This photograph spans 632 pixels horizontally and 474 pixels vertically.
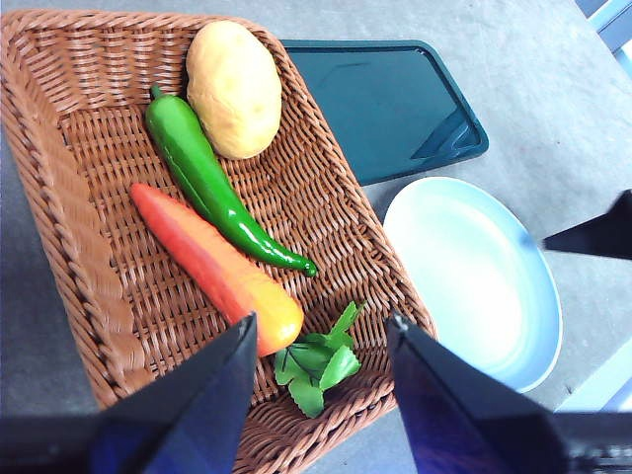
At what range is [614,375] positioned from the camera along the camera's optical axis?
453 millimetres

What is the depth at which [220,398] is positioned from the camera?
8.2 centimetres

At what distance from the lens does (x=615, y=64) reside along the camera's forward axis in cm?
83.2

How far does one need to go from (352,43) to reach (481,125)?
0.176m

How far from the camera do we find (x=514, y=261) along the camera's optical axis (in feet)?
1.490

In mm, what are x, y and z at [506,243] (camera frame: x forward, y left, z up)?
(454, -184, -6)

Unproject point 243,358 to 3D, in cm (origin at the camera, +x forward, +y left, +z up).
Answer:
(9.7, 1.7, -2.6)

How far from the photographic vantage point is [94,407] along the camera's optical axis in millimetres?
247

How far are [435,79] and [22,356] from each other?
0.488 meters

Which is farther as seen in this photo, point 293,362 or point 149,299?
point 149,299

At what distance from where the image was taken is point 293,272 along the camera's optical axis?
32.2cm

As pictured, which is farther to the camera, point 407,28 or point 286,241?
point 407,28

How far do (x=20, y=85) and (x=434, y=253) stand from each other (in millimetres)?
331

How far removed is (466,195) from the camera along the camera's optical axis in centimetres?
44.8

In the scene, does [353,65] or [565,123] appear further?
[565,123]

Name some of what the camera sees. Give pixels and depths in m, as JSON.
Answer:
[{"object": "wicker basket", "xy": [70, 197], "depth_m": 0.245}]

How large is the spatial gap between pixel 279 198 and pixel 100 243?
13.2 centimetres

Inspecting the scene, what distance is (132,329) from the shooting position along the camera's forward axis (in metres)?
0.255
